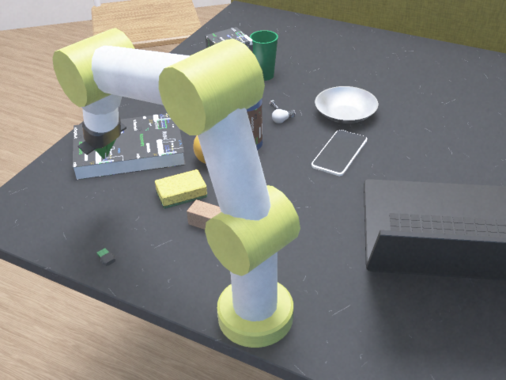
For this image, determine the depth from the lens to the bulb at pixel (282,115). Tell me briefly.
1.43 m, roughly.
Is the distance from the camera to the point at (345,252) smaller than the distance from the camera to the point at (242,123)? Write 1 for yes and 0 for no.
0
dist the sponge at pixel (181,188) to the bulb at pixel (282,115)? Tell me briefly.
0.32 m
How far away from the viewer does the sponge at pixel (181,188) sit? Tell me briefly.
Looks like 1.23 m.
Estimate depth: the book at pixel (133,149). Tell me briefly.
It's about 1.33 m away.
